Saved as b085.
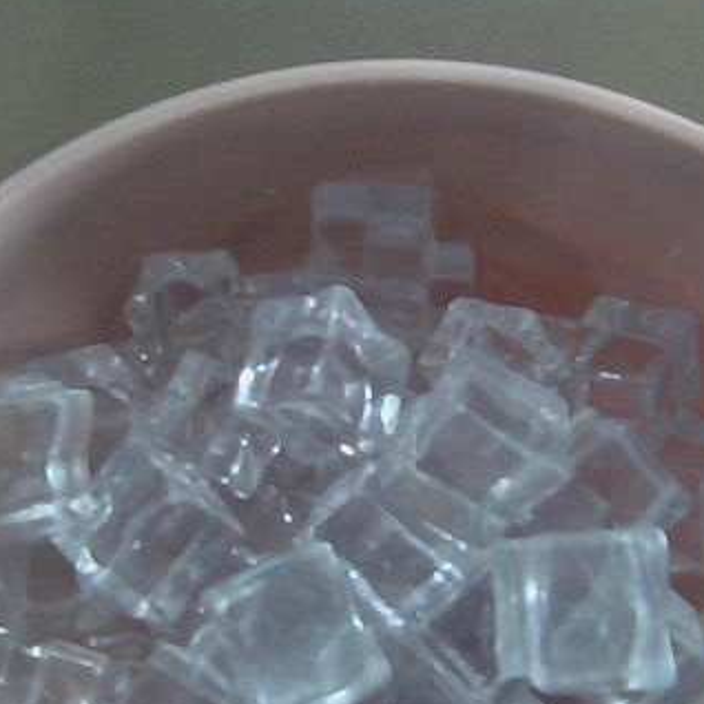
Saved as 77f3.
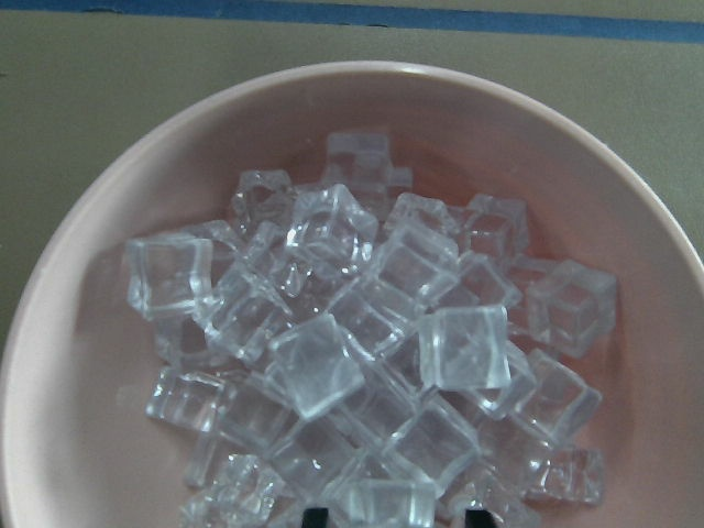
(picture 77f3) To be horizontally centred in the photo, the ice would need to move left.
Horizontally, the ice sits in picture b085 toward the right.
